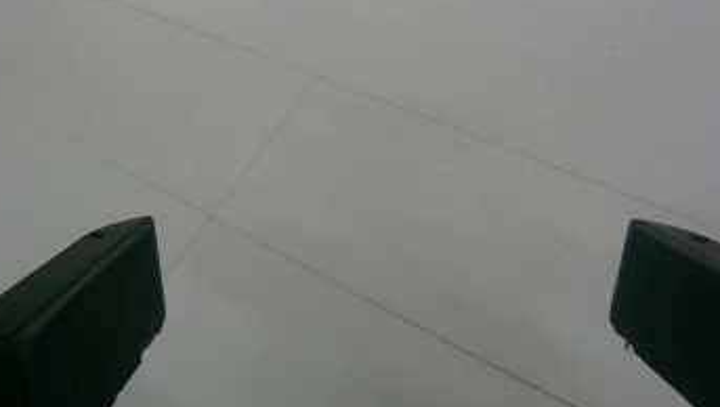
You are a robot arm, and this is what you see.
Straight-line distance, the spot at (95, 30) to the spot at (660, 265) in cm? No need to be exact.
30 cm
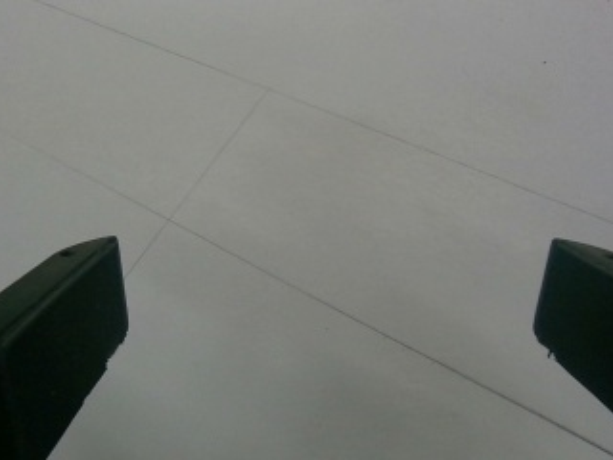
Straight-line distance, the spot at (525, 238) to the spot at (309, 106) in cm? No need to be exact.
12 cm
